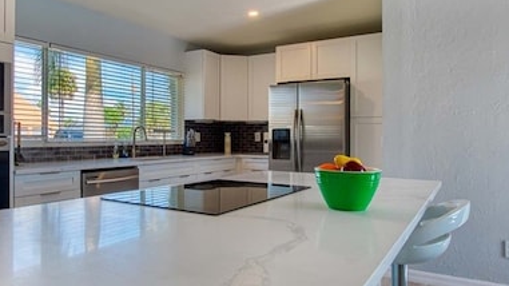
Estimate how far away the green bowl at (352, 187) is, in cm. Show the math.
Edge pixels: (315, 179), (380, 180)
Physical size ≈ 20.7 cm
Size in pixels = √((380 - 315)² + (180 - 179)²) = 65 px
Focal length ≈ 390 px
Distance = focal length · physical size / size in pixels = 390 · 20.7 / 65 = 124.2 cm
